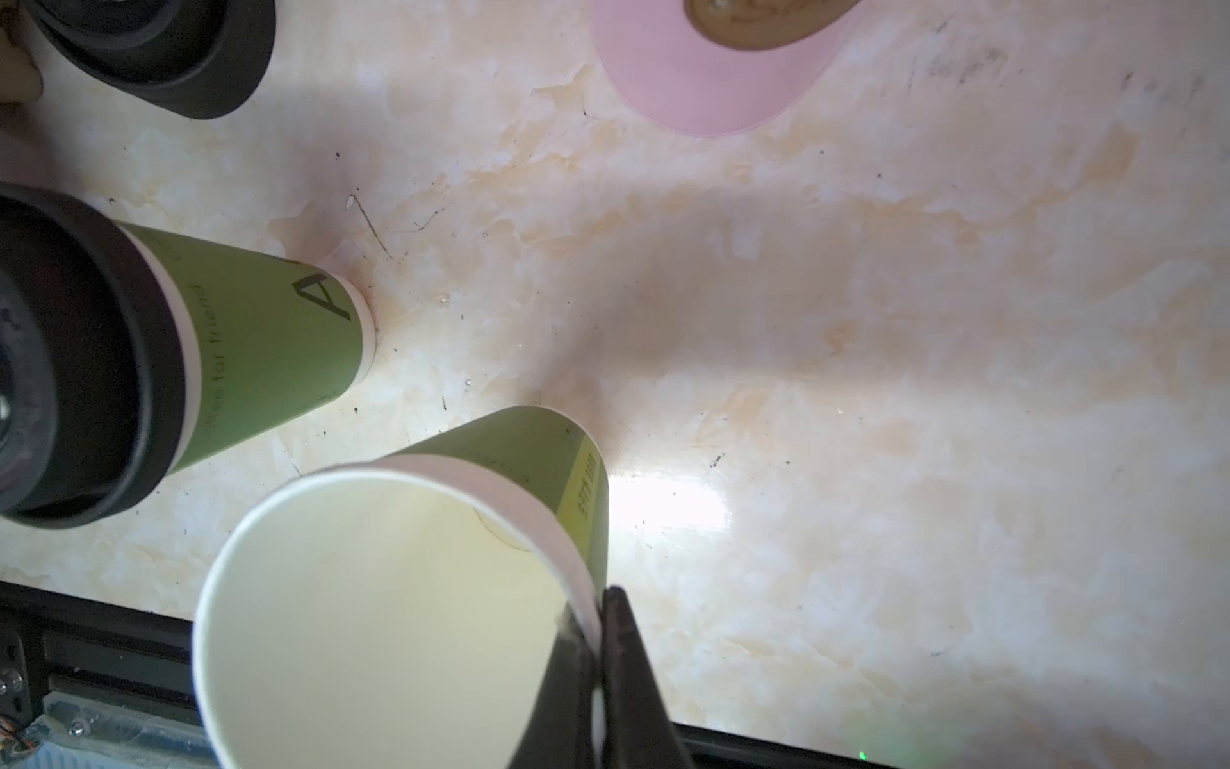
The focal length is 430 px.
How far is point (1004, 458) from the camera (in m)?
0.18
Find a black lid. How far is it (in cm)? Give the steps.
Position in the image: (91, 364)
Opposite edges: (92, 209), (92, 520)
Apparent size = 520 - 209 = 311 px
True size ≈ 7.9 cm
Depth = focal length * true size / apparent size = 430 * 7.9 / 311 = 10.9 cm
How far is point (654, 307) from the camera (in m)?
0.20
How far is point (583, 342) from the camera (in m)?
0.20
